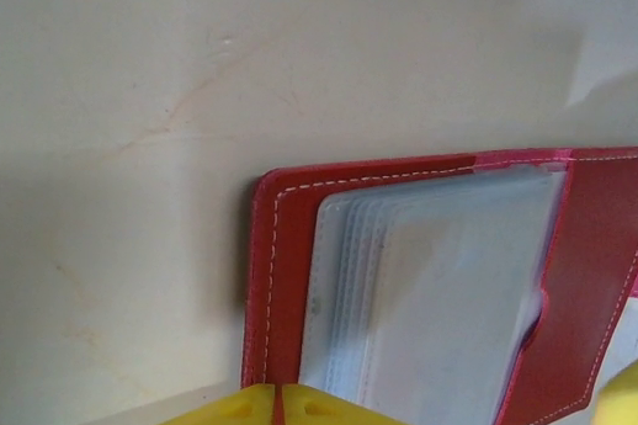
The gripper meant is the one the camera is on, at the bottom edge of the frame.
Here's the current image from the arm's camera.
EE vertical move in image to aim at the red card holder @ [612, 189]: up
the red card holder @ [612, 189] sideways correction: right 102 mm
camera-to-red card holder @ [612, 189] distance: 145 mm
